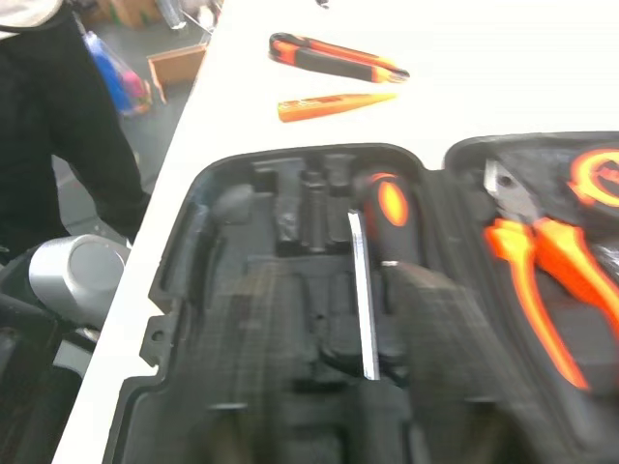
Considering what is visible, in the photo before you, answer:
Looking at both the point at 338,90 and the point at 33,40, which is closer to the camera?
the point at 338,90

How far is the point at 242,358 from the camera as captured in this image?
0.184 ft

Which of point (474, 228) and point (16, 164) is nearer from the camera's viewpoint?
point (474, 228)

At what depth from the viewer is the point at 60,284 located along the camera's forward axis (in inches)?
13.02

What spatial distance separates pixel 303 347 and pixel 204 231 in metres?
0.09

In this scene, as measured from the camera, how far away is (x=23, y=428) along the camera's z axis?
26.5 centimetres

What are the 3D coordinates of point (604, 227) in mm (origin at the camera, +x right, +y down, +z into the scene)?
(153, -3, 193)

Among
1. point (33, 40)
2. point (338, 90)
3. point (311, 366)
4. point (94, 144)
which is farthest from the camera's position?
point (94, 144)

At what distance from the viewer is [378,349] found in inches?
6.41

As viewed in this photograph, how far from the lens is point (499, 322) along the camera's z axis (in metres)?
0.16

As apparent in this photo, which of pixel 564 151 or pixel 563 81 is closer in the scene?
pixel 564 151

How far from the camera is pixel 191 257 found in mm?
200

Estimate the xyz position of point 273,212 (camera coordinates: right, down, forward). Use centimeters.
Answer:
(-2.2, -1.4, 24.0)

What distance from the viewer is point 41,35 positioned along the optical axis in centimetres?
58.7

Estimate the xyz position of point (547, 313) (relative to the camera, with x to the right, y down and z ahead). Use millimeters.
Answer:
(106, 35, 166)

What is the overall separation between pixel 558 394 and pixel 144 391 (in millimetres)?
162

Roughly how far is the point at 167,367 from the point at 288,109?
0.745 feet

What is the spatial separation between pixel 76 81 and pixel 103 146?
0.15 m

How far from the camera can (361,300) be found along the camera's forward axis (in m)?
0.18

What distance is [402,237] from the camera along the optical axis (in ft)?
0.64

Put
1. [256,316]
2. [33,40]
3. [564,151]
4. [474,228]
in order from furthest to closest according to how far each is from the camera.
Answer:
[33,40]
[564,151]
[474,228]
[256,316]

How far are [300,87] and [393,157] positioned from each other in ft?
0.53

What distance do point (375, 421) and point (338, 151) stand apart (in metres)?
0.16
